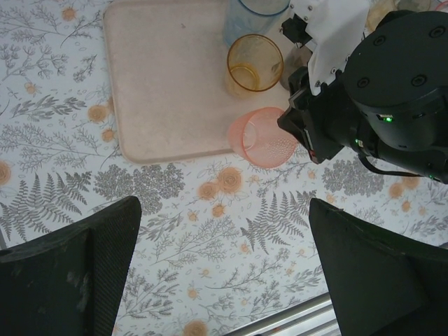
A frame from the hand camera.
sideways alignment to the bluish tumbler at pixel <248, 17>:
Right 0.03 meters
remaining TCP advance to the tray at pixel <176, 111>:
0.29 meters
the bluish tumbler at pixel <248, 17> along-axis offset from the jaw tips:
0.29 meters
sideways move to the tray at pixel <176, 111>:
Left 0.08 meters
